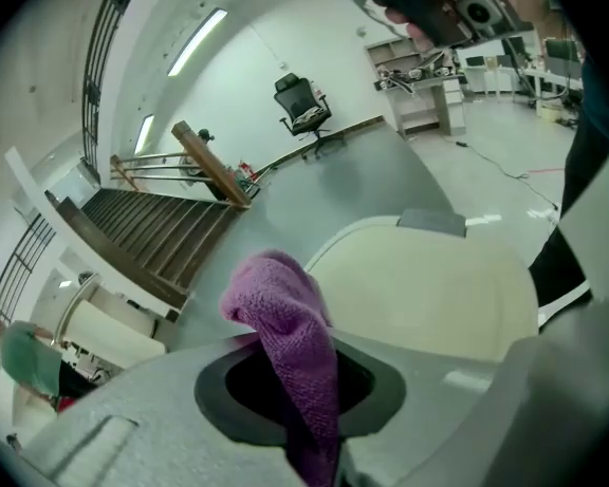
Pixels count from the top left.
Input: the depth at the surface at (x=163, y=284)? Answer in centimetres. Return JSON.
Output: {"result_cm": 101.9}
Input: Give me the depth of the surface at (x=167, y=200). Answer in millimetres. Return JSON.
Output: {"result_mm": 2014}
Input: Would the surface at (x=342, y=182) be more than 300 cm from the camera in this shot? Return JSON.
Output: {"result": false}
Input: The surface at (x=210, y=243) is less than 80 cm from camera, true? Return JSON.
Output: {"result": false}
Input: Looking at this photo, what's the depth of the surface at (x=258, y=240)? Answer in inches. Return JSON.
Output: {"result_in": 47.0}
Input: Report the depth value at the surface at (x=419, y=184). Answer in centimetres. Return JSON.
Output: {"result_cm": 73.9}
